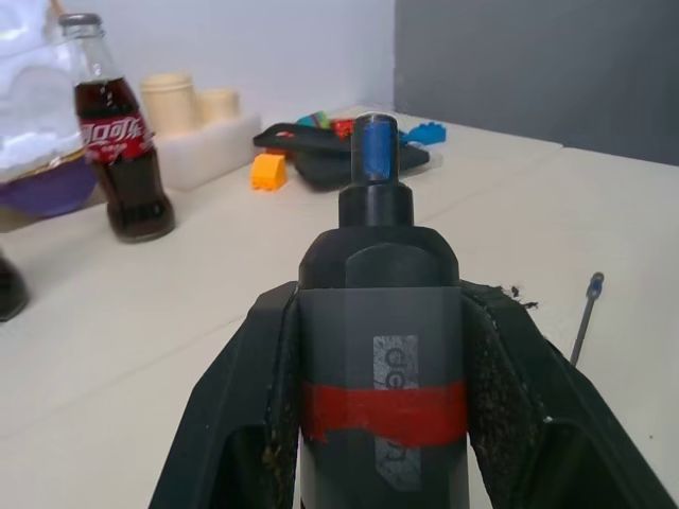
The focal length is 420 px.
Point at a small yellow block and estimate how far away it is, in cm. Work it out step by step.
Location: (267, 175)
Endpoints: (251, 172), (285, 172)
Apparent span = 285 - 251 = 34 px
Physical span ≈ 3.9 cm
Depth = focal length * physical span / apparent span = 420 * 3.9 / 34 = 48.2 cm
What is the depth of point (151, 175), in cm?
38.1
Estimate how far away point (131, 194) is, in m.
0.375
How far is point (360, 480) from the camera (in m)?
0.075
